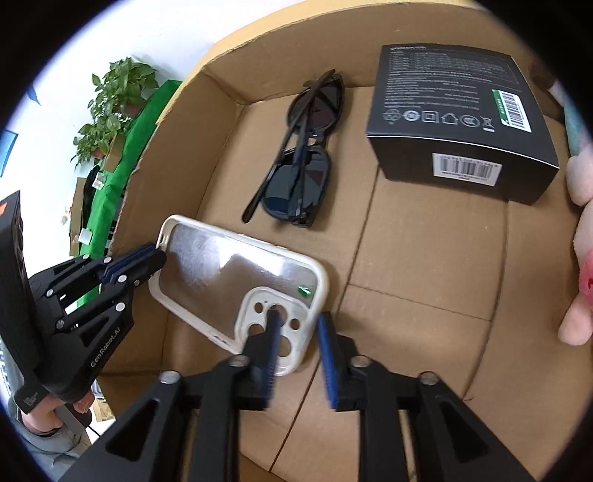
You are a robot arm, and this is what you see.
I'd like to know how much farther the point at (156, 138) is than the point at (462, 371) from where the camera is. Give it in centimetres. 6.8
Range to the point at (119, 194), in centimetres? 67.3
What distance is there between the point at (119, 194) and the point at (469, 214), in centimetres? 101.2
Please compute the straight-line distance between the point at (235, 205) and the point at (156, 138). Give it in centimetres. 10.2
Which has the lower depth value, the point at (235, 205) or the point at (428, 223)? point at (428, 223)
